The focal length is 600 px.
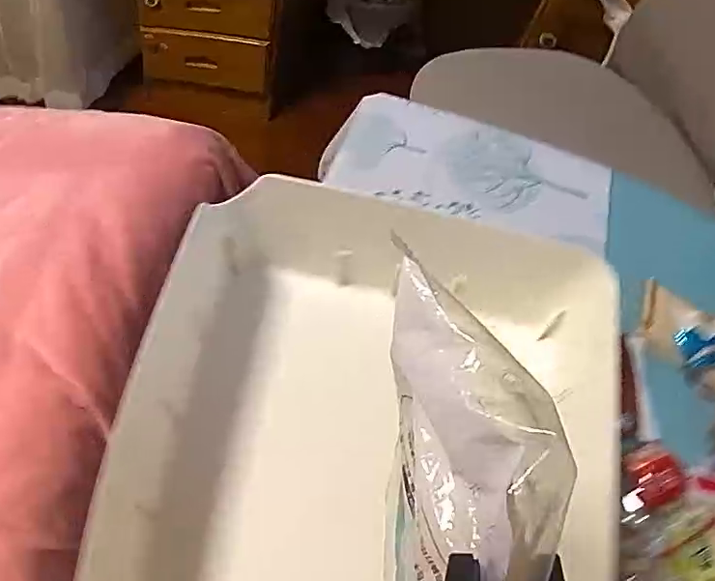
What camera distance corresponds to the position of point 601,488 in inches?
10.79

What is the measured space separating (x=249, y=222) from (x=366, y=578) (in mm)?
229

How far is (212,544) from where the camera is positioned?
31.4 cm

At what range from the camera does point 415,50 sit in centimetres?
155.0

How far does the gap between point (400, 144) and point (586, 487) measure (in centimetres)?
32.7

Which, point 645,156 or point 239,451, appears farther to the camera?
point 645,156

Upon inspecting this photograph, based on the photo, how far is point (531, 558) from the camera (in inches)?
3.69

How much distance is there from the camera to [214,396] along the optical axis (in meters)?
0.362

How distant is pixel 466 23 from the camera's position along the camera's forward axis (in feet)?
4.865

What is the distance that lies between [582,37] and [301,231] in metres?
0.917

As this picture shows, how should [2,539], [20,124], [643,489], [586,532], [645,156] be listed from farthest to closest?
[645,156] > [20,124] > [2,539] > [643,489] > [586,532]

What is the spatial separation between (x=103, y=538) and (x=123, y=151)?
0.486m

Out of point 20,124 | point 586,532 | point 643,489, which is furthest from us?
point 20,124

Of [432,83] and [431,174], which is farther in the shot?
[432,83]

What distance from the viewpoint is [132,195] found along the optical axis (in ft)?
1.943

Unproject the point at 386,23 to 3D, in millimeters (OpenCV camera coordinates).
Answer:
(38, -680, 1412)

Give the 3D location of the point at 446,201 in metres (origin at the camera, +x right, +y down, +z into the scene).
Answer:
(0.069, -0.072, 0.474)

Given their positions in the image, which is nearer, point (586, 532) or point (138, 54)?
point (586, 532)

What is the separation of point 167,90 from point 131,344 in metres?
1.069

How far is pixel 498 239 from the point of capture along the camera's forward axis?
0.353 metres

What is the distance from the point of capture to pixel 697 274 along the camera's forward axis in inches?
18.64

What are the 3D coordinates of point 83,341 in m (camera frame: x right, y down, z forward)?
(-0.259, 0.034, 0.519)

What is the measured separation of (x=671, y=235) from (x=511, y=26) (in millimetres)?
978
